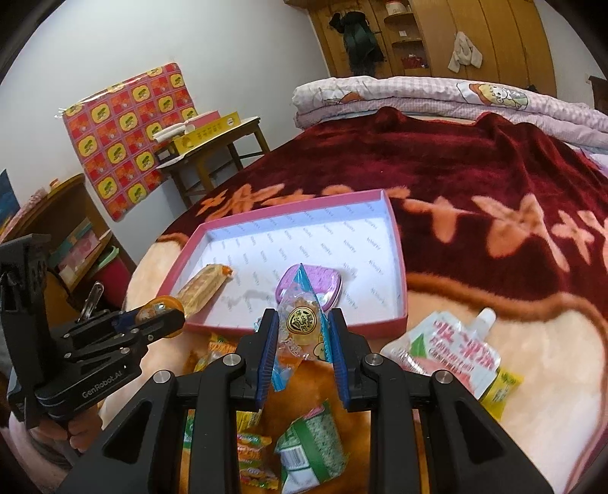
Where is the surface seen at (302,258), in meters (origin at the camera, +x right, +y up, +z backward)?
(-0.002, -0.003, -0.267)

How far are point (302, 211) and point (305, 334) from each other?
0.216 metres

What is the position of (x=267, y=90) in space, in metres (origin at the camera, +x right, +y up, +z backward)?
(-0.358, 1.597, -1.835)

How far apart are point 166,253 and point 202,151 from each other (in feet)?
2.914

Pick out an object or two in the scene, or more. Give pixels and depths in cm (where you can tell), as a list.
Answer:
- bed (532,182)
- blue-edged candy packet (300,323): 11.5 cm

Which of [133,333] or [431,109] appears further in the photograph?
[431,109]

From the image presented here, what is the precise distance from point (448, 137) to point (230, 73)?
6.020 feet

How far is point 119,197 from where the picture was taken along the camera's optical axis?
39.53 inches

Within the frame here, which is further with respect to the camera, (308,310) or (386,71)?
(386,71)

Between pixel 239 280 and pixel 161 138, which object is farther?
pixel 161 138

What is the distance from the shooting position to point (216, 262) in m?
0.314

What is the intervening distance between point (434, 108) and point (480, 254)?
0.848 meters

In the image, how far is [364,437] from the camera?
0.122m

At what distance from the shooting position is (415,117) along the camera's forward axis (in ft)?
2.393

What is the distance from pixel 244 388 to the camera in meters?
0.067

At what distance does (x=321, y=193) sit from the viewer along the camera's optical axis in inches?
14.44

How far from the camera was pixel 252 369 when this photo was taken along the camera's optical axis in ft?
0.245

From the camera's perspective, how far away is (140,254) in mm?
1170
